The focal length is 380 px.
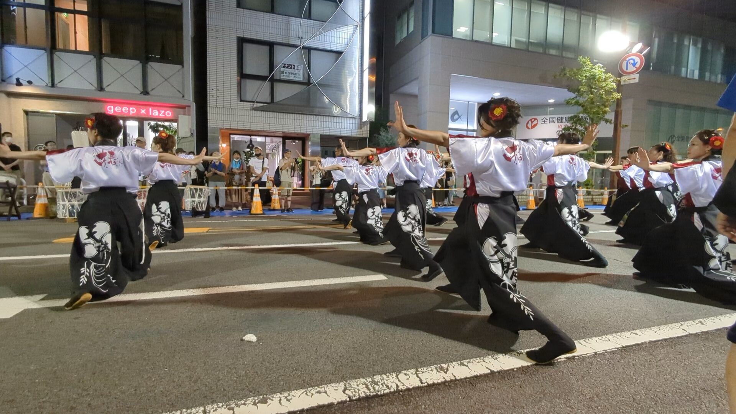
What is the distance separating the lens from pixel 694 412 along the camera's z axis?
2.21 meters

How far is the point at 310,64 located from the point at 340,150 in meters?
9.93

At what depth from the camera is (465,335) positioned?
10.4 feet

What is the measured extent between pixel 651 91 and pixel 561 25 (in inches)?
275

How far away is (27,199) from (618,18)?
28602 millimetres

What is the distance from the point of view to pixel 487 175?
308cm

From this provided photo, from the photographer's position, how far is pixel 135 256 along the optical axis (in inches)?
166

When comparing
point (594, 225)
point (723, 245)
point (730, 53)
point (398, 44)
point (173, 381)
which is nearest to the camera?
point (173, 381)

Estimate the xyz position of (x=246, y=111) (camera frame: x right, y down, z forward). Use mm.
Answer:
(-5134, -4018, 16234)

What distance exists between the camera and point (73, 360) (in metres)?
2.66

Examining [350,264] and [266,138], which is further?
[266,138]

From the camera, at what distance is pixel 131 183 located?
3.97 m

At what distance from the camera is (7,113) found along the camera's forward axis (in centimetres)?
1350

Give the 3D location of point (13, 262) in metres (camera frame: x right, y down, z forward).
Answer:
(-4.94, 0.77, 5.36)

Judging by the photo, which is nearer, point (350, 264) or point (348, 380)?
point (348, 380)

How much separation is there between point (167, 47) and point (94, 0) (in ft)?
9.11

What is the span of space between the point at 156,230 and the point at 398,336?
5.03m

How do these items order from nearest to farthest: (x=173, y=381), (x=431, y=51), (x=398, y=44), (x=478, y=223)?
(x=173, y=381), (x=478, y=223), (x=431, y=51), (x=398, y=44)

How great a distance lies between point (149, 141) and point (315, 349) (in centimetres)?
1637

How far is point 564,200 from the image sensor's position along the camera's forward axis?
245 inches

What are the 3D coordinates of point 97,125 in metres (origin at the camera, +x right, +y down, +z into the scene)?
(-2.75, -0.83, 3.91)

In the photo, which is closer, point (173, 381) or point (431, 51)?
point (173, 381)

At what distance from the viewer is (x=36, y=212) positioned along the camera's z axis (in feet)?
33.7
